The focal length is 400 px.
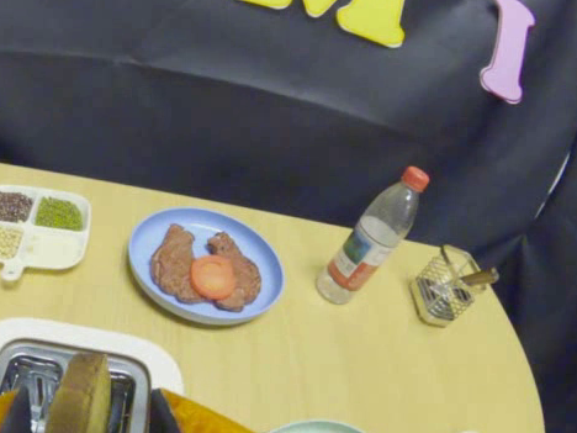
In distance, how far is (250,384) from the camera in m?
0.390

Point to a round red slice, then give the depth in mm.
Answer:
[213, 276], 474 mm

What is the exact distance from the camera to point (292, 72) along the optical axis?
70.6 cm

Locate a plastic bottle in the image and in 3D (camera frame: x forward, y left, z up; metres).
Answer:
[371, 238], at (0.513, -0.112, -0.031)

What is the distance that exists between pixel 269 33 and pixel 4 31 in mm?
460

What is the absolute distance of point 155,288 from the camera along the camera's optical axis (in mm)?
434

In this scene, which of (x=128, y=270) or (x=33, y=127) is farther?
(x=33, y=127)

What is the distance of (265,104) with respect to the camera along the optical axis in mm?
721

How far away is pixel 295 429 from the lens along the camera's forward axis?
0.333 m

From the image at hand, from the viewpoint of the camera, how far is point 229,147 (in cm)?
74.5

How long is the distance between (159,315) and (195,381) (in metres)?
0.102

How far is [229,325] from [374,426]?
239mm

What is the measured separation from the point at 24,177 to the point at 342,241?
1.856ft

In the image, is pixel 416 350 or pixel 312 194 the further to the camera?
pixel 312 194

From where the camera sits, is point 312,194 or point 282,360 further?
point 312,194

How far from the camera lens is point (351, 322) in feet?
1.825

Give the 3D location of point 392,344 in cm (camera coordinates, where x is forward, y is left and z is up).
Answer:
(55.3, -17.5, -20.5)

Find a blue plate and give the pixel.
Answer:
[144, 247]

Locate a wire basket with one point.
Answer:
(448, 284)

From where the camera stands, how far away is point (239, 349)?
0.426 m

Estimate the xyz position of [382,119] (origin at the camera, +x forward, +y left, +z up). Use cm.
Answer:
(82.4, -22.3, 22.9)
